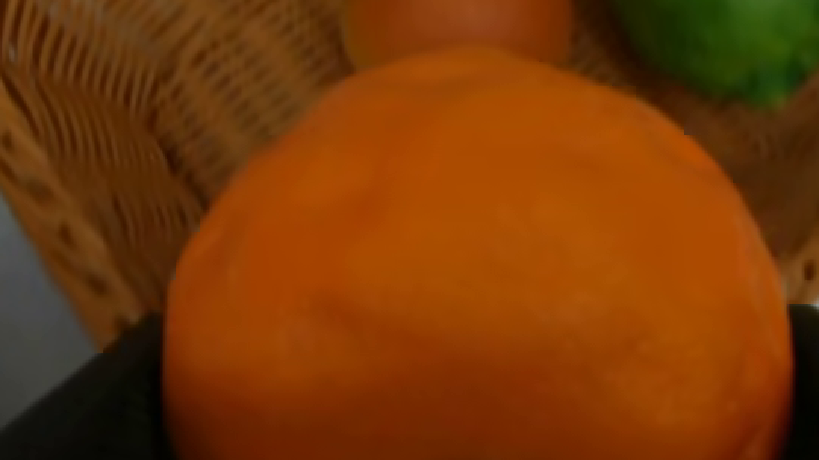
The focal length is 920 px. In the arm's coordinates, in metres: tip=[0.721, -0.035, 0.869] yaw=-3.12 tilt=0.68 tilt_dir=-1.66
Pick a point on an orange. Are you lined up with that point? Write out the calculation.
Orange: at (473, 264)
Going straight down, the gripper lands at: (473, 341)
Offset right in the image ≈ -0.004 m
Offset up in the image ≈ 0.006 m
Image right, in the arm's axes = (cos(yaw), sin(yaw)) = (cos(-3.12), sin(-3.12)) = (-1.000, -0.022)
Image up, in the arm's axes = (-sin(yaw), cos(yaw)) = (0.022, -1.000)
Move = offset right × image right + offset up × image up = -0.004 × (-1.000, -0.022) + 0.006 × (0.022, -1.000) = (0.004, -0.006) m
Target = tip + move = (0.721, -0.035) + (0.004, -0.006) = (0.725, -0.041) m
Distance to move = √(0.004² + (-0.006)²) = 0.007 m
Lined up (within 0.02 m)? 0.007 < 0.02, so yes
